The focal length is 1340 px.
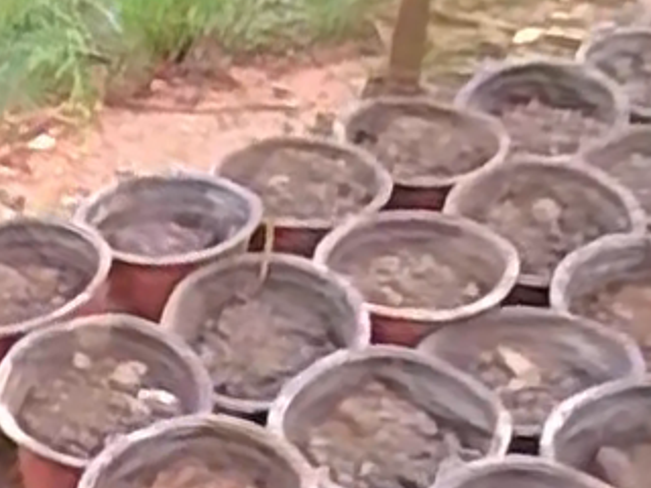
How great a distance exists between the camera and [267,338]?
0.685 meters

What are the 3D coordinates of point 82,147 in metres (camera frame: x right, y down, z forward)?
(-0.191, -0.077, 1.051)

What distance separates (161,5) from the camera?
1341 mm

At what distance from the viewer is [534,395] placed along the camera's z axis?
671mm

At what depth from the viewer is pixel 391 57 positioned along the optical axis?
1.270 metres

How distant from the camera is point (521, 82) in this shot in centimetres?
93.9

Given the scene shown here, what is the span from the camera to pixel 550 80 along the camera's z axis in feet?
3.082

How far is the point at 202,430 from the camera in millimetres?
585

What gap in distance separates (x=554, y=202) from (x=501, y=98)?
0.164 metres

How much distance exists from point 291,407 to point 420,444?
2.38 inches

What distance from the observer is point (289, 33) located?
54.96 inches

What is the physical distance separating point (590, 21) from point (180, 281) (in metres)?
0.895

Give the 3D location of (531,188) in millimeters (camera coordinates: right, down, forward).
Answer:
(116, -31, 811)

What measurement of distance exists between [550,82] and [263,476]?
44.7cm

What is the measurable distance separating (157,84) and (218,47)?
66 mm

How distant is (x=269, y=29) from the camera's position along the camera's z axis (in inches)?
56.39

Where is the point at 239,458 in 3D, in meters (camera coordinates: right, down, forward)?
(-0.037, 0.094, 0.586)
